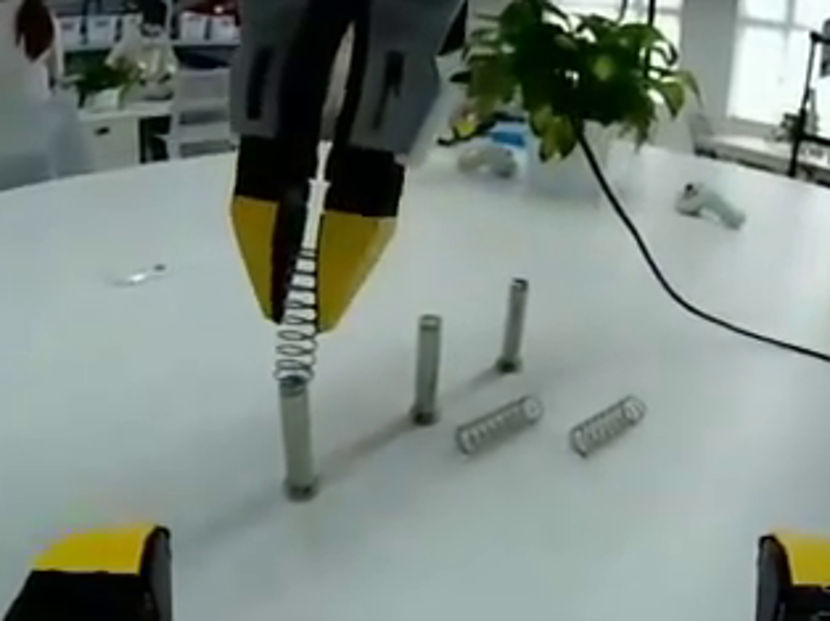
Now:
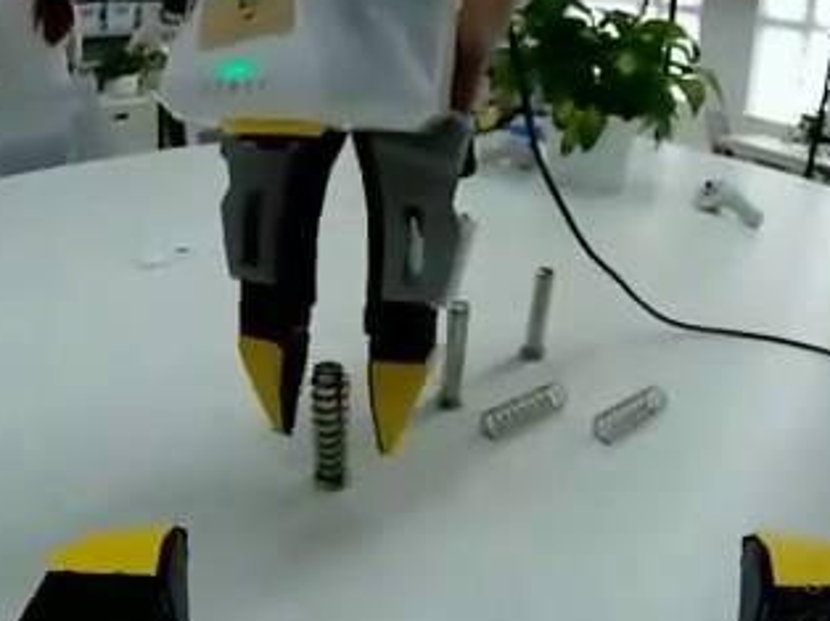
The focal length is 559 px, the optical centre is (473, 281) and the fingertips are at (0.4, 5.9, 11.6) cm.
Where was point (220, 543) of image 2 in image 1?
[200, 552]
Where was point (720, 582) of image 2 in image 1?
[719, 590]
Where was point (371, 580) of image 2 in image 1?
[348, 588]
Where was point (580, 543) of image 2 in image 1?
[558, 556]
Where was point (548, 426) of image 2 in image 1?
[524, 440]
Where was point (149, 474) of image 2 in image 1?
[130, 486]
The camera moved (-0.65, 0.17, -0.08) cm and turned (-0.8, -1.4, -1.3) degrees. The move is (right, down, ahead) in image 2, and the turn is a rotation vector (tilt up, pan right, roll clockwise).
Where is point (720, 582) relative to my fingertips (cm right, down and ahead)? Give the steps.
Match in image 1: (719, 590)
Lens distortion: too large to triangulate
Estimated depth ≈ 18.8 cm
Right of the camera ≈ 10.1 cm
Down from the camera ≈ 12.3 cm
Offset = (right, down, depth) - fingertips = (10.1, 12.3, 18.8) - (0.4, 5.9, 11.6) = (9.7, 6.4, 7.2) cm
Between the fingers? no
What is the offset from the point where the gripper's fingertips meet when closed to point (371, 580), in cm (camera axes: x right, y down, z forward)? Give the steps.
Match in image 1: (348, 588)
Lens distortion: too large to triangulate
Estimated depth ≈ 18.3 cm
Right of the camera ≈ -3.8 cm
Down from the camera ≈ 11.0 cm
Offset = (right, down, depth) - fingertips = (-3.8, 11.0, 18.3) - (0.4, 5.9, 11.6) = (-4.2, 5.1, 6.7) cm
Between the fingers? no
